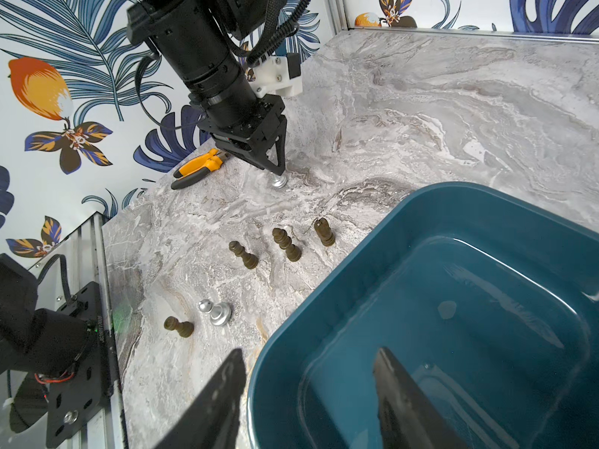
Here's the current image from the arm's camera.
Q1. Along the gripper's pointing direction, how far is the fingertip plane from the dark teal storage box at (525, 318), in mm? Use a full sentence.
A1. For the fingertips to be even with the dark teal storage box at (525, 318), the arm must advance 83 mm.

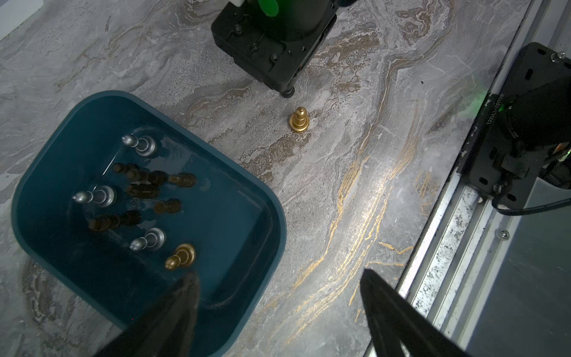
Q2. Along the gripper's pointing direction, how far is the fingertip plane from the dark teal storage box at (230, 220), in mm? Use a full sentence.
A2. For the fingertips to be even with the dark teal storage box at (230, 220), the arm must advance 125 mm.

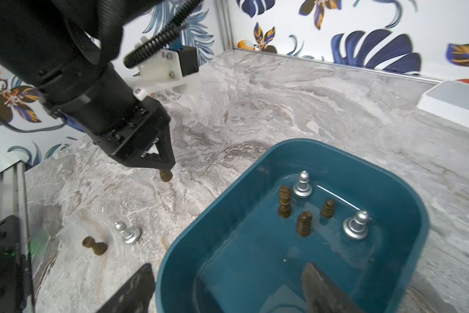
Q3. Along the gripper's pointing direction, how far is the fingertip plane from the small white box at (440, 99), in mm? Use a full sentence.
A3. For the fingertips to be even with the small white box at (440, 99), the arm must advance 267 mm.

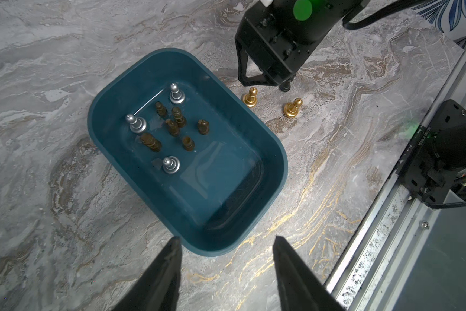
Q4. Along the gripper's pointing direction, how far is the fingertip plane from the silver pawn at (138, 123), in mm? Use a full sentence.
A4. For the fingertips to be even with the silver pawn at (138, 123), the arm must advance 192 mm.

